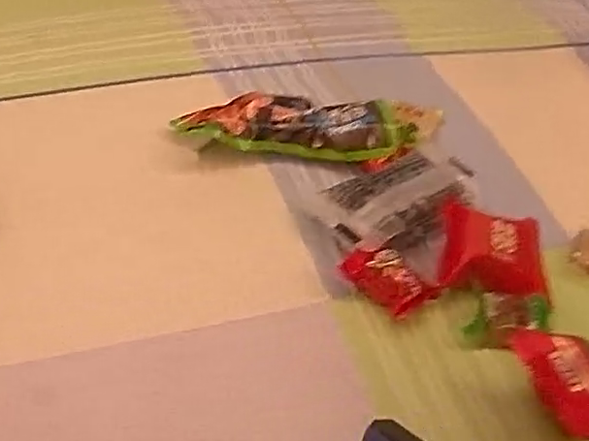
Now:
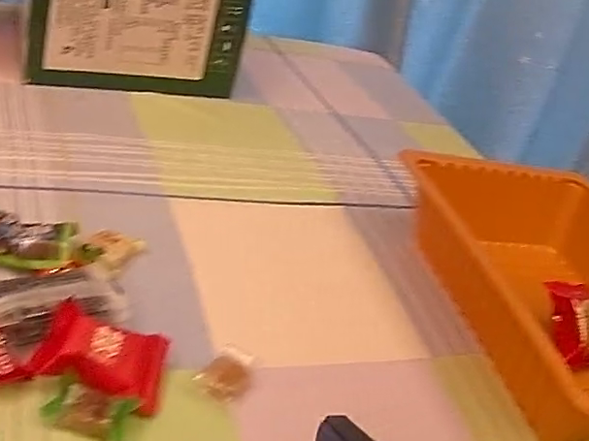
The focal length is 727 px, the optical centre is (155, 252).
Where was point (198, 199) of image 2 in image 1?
[450, 54]
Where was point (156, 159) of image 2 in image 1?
[386, 14]
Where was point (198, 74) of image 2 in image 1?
out of view
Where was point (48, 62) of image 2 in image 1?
out of view
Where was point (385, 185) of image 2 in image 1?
out of view
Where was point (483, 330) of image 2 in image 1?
out of view
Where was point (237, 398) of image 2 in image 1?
out of view
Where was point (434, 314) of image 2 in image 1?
out of view
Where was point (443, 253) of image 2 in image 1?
out of view
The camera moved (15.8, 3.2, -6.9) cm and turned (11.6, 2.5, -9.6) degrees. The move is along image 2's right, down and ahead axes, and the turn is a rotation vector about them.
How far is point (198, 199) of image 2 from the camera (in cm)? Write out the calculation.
In image 1: (450, 54)
Lens distortion: too large to triangulate
Depth: about 53.5 cm
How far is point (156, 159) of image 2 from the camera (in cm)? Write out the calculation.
In image 1: (386, 14)
Lens distortion: too large to triangulate
Depth: about 57.0 cm
